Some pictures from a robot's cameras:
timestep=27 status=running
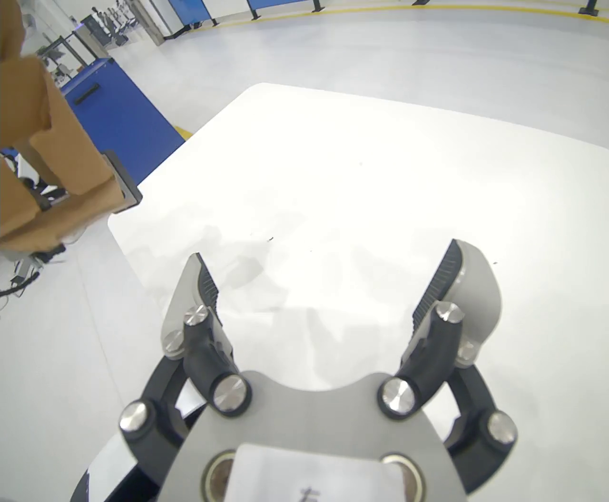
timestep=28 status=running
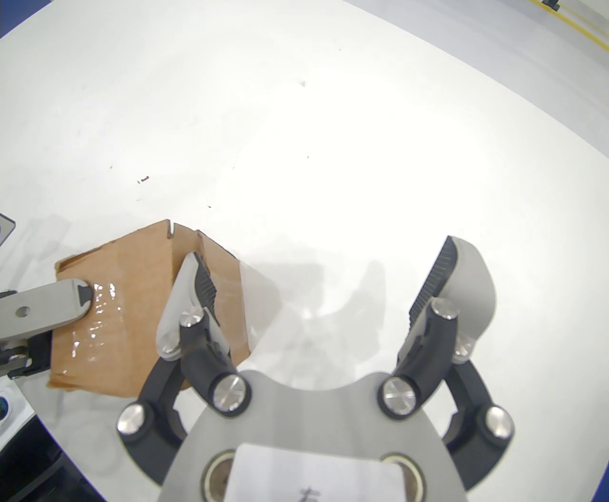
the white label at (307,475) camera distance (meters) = 0.04
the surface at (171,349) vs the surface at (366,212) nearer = surface at (171,349)
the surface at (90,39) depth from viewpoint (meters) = 0.29
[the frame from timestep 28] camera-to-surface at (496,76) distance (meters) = 1.24
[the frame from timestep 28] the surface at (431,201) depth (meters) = 0.23
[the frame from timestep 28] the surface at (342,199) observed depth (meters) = 0.23
